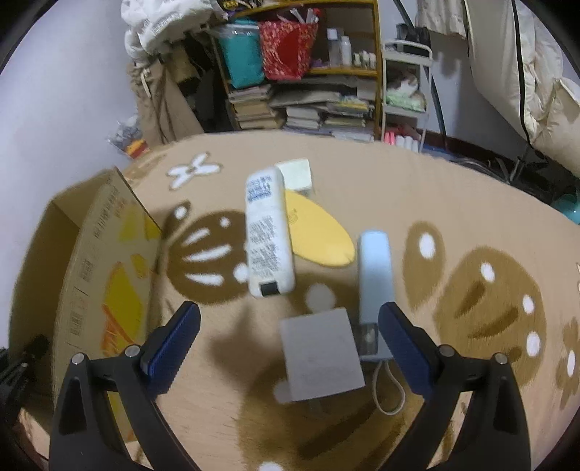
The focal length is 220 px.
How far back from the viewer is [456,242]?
188mm

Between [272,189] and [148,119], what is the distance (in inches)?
40.46

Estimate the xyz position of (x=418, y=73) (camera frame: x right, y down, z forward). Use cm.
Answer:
(59.8, -77.1, 67.3)

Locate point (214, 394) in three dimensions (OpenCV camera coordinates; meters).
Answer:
(-0.061, 0.127, 0.144)

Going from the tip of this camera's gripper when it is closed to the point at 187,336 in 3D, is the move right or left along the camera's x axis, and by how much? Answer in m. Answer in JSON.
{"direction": "left", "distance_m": 0.048}

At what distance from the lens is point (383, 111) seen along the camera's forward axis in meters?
0.714

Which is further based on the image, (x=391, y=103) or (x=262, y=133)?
(x=391, y=103)

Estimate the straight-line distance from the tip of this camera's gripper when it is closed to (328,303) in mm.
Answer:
63

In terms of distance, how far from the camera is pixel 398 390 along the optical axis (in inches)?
5.01

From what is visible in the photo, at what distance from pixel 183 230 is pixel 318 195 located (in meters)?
0.165

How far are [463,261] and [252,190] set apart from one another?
23.3 cm

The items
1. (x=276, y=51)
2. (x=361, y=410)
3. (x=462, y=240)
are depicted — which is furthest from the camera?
(x=276, y=51)

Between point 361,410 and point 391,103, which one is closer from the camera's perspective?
point 361,410

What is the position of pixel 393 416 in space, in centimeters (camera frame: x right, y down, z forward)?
(7.9, 13.3, 11.6)

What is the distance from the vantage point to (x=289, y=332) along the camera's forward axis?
148 millimetres

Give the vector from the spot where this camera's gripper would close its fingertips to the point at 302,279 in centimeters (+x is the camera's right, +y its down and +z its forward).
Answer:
(1.1, -0.2, 6.8)

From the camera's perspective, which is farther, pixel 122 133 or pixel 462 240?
pixel 122 133

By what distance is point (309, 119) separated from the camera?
89.8cm

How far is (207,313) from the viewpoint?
0.613 ft

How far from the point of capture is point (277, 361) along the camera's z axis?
0.157 metres

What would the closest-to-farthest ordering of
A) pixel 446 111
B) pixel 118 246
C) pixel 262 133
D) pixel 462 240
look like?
1. pixel 118 246
2. pixel 462 240
3. pixel 262 133
4. pixel 446 111

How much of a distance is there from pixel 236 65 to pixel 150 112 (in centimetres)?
46.6

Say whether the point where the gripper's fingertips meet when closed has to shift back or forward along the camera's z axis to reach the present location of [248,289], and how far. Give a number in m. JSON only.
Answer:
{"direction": "forward", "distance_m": 0.066}

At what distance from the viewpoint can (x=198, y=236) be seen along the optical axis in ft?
0.783

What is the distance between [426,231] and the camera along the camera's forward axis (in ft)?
0.667

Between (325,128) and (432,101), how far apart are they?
1.983ft

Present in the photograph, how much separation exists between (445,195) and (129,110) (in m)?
1.425
